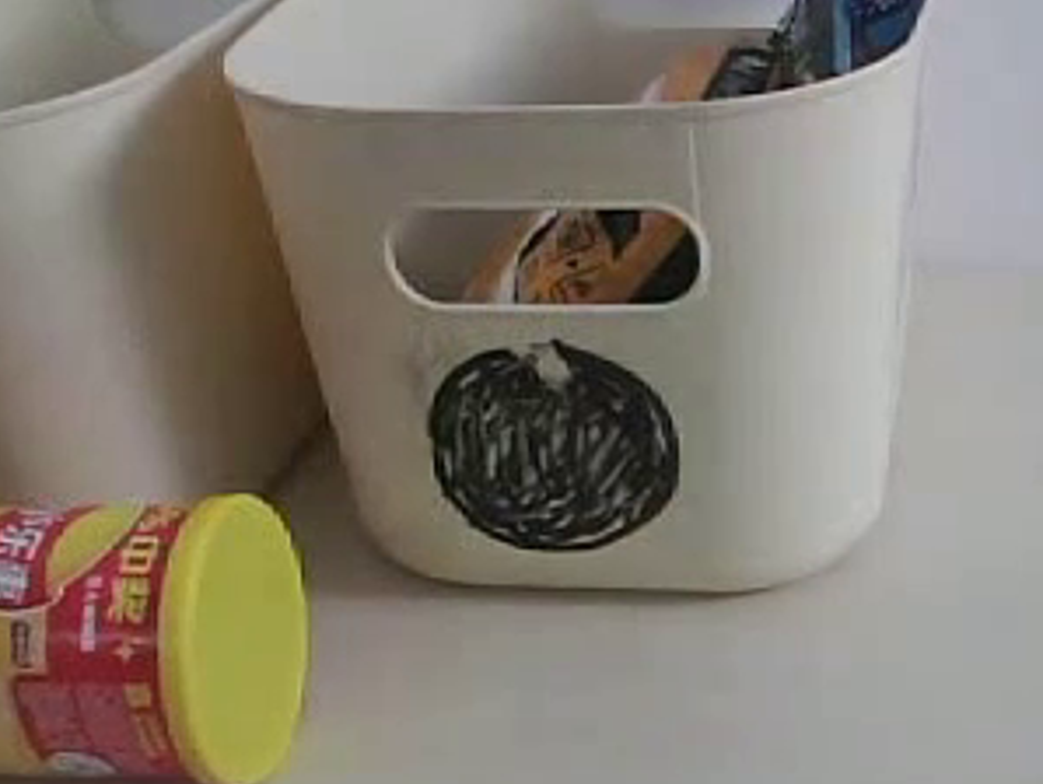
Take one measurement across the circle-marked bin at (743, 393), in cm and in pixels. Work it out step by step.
Real span ~ 16.1 cm
Opposite edges: (281, 234), (908, 234)
Span in pixels = 908 - 281 = 627 px
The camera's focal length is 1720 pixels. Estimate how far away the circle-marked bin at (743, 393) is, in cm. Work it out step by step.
Distance from the camera = focal length * real span / span in pixels = 1720 * 16.1 / 627 = 44.2 cm
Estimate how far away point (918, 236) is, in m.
0.67
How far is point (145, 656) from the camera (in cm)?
38.6
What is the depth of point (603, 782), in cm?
42.4
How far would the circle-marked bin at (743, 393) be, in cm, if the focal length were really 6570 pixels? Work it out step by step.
Distance from the camera = focal length * real span / span in pixels = 6570 * 16.1 / 627 = 168.7 cm
